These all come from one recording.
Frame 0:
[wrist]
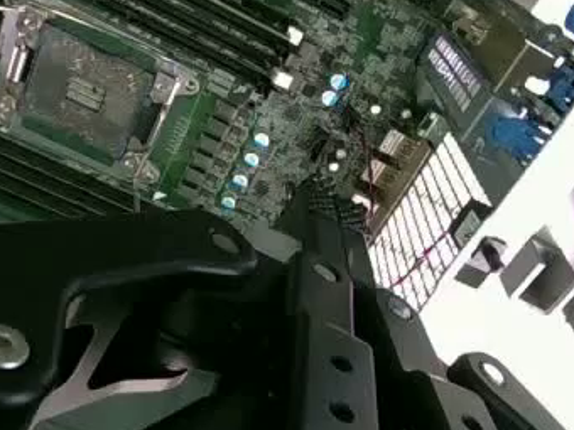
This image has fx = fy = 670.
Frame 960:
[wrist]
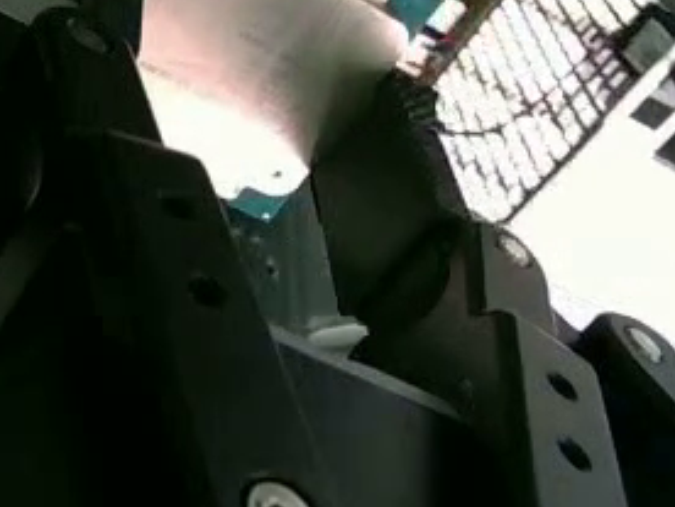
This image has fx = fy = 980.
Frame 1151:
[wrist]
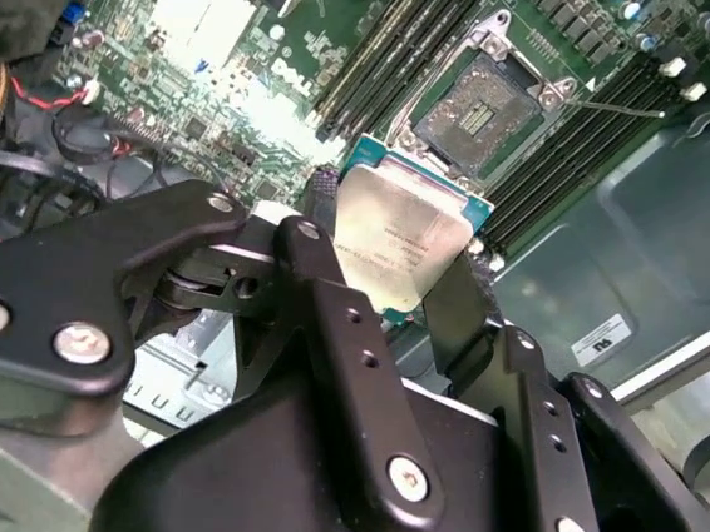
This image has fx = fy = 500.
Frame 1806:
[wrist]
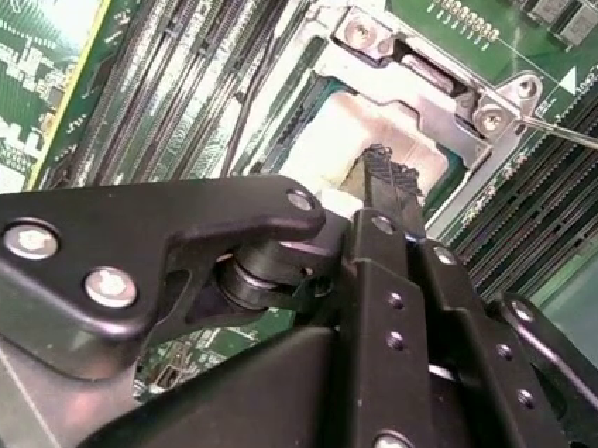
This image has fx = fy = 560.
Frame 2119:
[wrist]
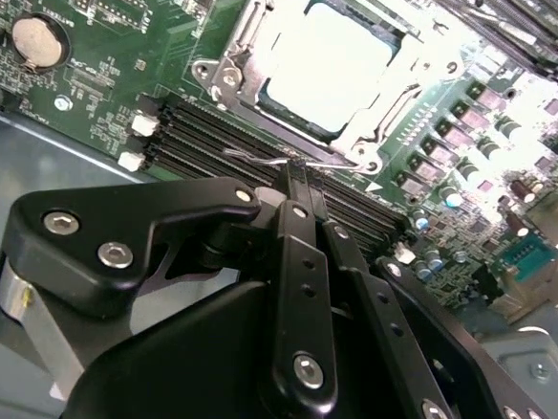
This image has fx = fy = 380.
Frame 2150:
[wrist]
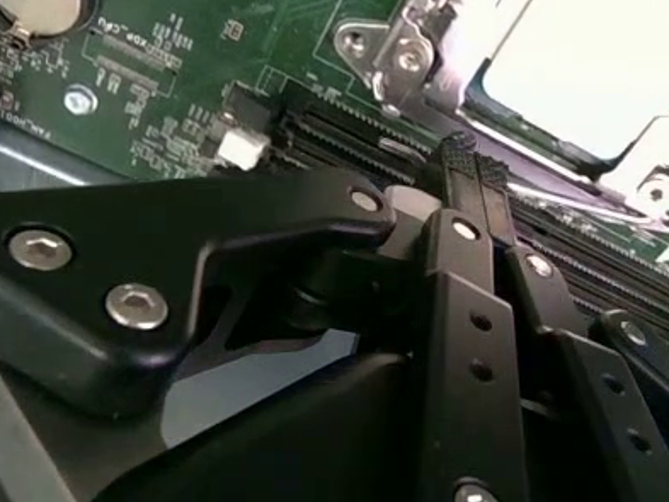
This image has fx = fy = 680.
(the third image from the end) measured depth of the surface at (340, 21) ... 15 centimeters
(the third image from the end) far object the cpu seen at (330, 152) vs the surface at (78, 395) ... the cpu seen at (330, 152)
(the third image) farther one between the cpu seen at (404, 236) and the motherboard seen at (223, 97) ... the motherboard
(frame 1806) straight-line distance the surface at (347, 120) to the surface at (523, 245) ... 8 centimeters
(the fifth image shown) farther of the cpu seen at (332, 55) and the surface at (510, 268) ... the surface at (510, 268)
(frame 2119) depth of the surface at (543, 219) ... 20 centimeters
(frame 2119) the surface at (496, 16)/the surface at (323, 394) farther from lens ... the surface at (496, 16)
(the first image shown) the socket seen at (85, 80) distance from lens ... 34 centimeters
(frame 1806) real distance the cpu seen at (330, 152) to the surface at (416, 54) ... 4 centimeters
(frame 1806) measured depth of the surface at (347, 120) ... 16 centimeters
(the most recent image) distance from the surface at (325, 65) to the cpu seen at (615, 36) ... 6 centimeters
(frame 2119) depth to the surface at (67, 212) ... 7 centimeters
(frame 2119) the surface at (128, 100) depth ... 18 centimeters
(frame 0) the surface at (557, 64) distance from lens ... 23 centimeters
